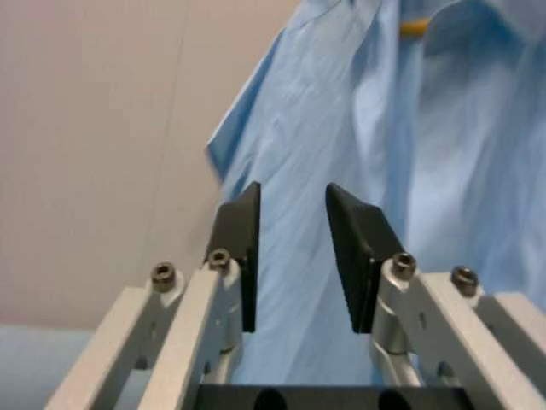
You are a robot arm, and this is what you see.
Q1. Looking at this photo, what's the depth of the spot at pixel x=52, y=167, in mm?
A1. Approximately 406 mm.

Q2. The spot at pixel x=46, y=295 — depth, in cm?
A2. Approximately 41.5 cm.

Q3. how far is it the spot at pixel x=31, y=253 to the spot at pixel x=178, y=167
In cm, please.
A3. Approximately 23.1 cm.

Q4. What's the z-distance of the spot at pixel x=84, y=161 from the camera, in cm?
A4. Approximately 42.0 cm.

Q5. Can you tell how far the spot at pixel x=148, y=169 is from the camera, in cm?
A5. Approximately 45.4 cm.

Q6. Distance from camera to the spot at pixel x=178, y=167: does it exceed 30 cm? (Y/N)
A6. Y.

